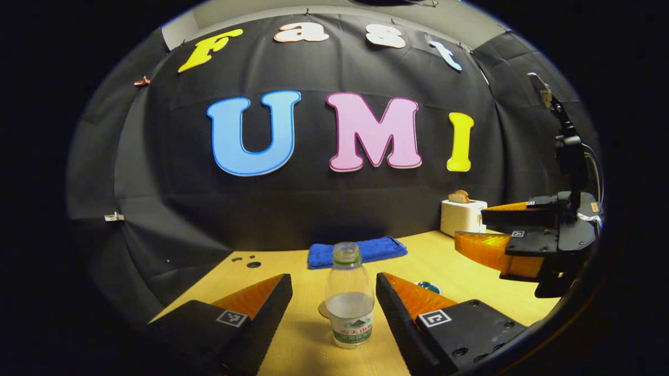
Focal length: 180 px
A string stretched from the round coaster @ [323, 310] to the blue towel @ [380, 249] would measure 30 cm.
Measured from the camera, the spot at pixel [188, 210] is 51 cm away.
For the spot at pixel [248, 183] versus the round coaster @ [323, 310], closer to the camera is the round coaster @ [323, 310].
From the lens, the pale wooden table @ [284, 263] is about 52 cm away.
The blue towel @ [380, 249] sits 53 cm from the camera.
